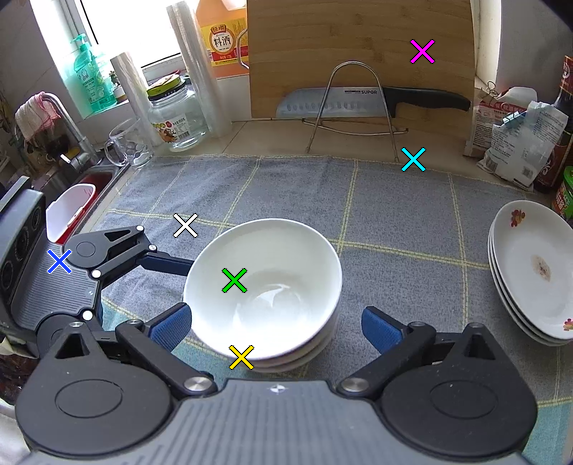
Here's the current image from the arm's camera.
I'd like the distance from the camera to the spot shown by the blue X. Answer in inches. 6.1
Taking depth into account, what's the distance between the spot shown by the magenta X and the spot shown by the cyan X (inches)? 6.8
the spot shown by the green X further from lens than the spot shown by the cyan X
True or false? false
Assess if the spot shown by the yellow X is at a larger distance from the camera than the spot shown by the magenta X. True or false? false
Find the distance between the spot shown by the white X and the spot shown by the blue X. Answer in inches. 8.1
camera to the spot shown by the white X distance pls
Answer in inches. 13.9
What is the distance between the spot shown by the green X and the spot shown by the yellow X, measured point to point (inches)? 3.1
